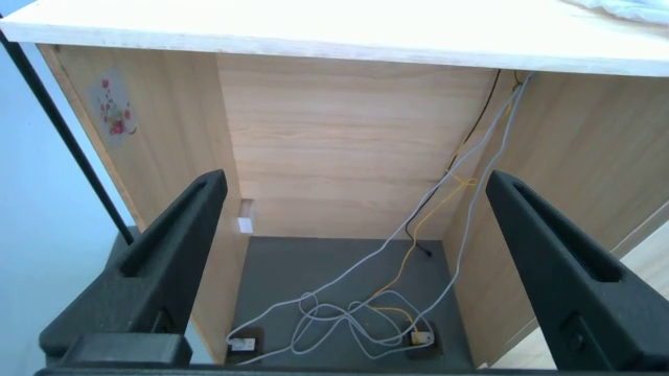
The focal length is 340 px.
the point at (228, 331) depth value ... 42 in
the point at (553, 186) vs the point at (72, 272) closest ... the point at (553, 186)
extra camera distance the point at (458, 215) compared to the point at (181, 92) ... 24 in
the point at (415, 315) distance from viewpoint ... 46 in
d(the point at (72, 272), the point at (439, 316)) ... 47 in
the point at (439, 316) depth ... 46 in
